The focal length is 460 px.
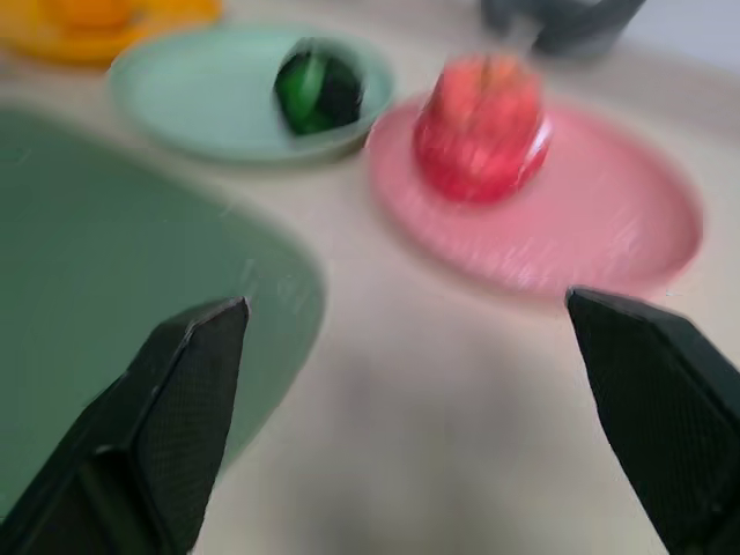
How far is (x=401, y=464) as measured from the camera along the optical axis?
0.165m

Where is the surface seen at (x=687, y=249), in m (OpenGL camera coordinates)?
(0.170, 0.015, -0.237)

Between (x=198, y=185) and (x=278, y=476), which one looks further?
(x=198, y=185)

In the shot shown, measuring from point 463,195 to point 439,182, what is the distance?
0.016 meters

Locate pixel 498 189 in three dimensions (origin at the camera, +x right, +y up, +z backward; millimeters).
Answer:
(77, 51, -262)

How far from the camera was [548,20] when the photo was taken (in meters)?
0.467

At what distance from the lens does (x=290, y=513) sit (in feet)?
0.492

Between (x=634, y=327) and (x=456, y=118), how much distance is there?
0.187 m

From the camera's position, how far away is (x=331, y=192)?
0.891 ft

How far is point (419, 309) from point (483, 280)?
38 millimetres

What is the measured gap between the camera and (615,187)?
281 mm

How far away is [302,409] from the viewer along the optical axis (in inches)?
6.98

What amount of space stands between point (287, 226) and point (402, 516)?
155mm

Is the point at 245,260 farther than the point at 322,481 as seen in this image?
Yes

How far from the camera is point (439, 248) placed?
23.7 cm

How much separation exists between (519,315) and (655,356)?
5.96 inches

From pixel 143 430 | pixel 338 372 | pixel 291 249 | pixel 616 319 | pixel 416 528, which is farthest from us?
pixel 291 249

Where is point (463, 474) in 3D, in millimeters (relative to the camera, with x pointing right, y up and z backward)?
(35, -70, -161)

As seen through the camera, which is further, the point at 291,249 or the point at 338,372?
the point at 291,249

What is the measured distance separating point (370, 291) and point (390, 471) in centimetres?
8.7

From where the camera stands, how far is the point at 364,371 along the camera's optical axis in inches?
7.54

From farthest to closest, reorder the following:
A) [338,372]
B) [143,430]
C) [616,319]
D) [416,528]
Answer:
[338,372], [416,528], [616,319], [143,430]

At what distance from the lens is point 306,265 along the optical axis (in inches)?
9.05
